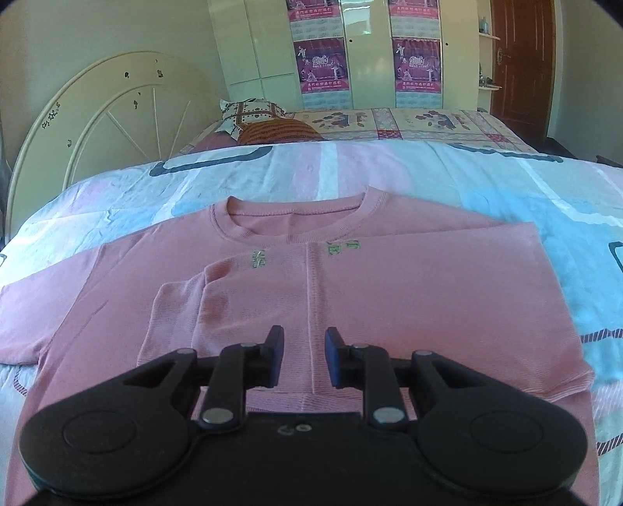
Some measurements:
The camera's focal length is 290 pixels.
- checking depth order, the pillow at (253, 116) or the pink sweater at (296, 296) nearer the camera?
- the pink sweater
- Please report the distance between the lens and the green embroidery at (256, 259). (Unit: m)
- I'd say 0.272 m.
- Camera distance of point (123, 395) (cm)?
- It's roughly 5.5 cm from the lens.
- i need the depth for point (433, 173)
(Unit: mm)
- Estimated at 353 mm.
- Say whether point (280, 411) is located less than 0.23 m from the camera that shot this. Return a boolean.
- True
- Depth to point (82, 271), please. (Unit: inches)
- 11.9 in or so.
